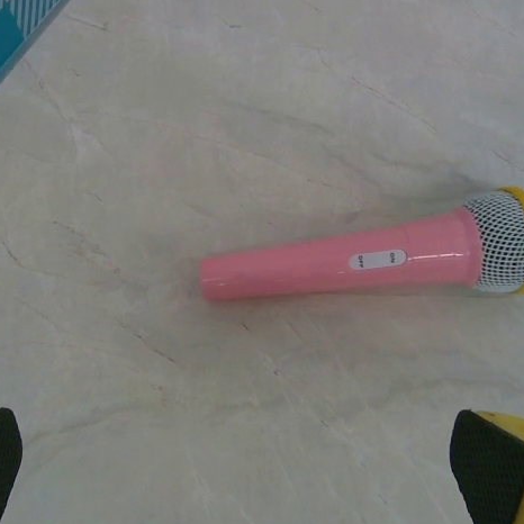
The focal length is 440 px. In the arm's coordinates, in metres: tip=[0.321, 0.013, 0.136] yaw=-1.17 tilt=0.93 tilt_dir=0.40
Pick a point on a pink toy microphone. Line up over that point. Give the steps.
Pink toy microphone: at (509, 240)
Going straight down, the gripper lands at: (234, 466)
Error right in the image: about 0.122 m
Error up in the image: about 0.087 m
Image right, in the arm's axes = (cos(yaw), sin(yaw)) = (cos(-1.17), sin(-1.17)) = (0.390, -0.921)
Image up, in the arm's axes = (-sin(yaw), cos(yaw)) = (0.921, 0.390)
Move = error right * image right + error up * image up = 0.122 * (0.390, -0.921) + 0.087 * (0.921, 0.390) = (0.128, -0.078) m
Target = tip + move = (0.321, 0.013) + (0.128, -0.078) = (0.449, -0.065) m
Length of the move = sqrt(0.128^2 + (-0.078)^2) = 0.150 m
Lined up to begin with (within 0.02 m)? 0.150 >= 0.02, so no
